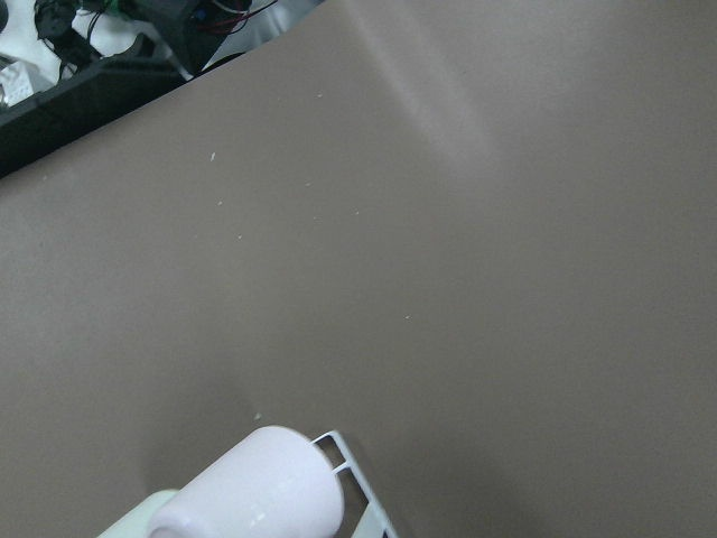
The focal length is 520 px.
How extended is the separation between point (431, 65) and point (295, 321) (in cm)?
23.3

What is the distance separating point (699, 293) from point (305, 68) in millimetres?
347

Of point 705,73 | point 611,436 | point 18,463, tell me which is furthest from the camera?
point 18,463

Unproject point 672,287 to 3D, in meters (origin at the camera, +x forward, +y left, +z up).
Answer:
(0.360, -0.217, -0.011)

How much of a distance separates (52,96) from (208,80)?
126mm

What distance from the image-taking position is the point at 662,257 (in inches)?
14.35

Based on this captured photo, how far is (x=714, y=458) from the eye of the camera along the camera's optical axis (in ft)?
1.11

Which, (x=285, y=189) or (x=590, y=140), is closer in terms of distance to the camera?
(x=590, y=140)

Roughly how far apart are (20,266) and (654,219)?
1.711ft

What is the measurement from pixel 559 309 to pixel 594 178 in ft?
0.33

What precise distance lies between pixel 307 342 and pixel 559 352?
184 mm

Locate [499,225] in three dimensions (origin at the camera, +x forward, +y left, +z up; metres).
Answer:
(0.390, -0.105, 0.035)

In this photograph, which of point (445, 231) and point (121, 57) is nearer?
point (445, 231)

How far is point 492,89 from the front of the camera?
40.8cm

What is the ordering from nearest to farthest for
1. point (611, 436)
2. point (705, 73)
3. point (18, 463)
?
point (611, 436), point (705, 73), point (18, 463)

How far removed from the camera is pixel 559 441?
358 millimetres

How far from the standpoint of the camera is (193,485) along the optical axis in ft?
0.89

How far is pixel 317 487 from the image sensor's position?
28.5 cm

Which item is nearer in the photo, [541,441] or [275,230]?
[541,441]

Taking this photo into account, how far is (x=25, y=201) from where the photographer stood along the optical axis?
0.47 meters

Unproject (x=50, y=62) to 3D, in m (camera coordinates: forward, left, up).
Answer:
(0.507, 0.301, 0.205)

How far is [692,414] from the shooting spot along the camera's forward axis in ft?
1.13

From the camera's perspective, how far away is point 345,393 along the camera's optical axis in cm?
39.0
